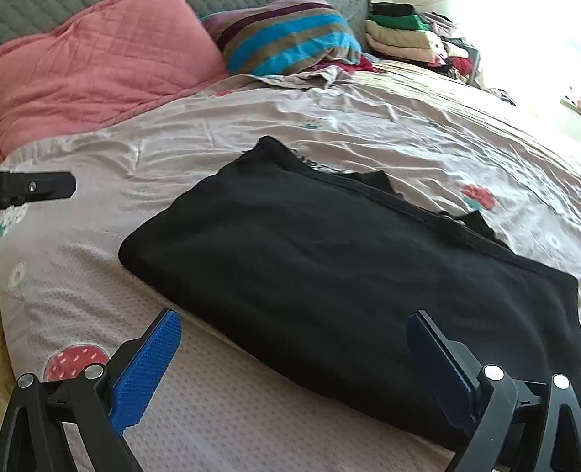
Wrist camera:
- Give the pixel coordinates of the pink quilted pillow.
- (90, 58)
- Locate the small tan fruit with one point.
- The camera can't see the small tan fruit from here.
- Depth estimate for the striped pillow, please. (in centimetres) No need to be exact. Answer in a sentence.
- That's 67 cm.
